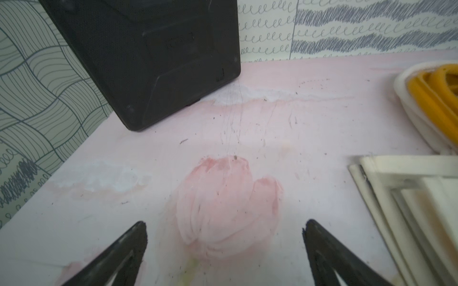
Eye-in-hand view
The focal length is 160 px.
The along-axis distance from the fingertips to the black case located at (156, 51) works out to 17.4cm.
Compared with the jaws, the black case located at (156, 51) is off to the left.
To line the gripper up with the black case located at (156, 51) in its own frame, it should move 9.0cm left and 8.9cm up.
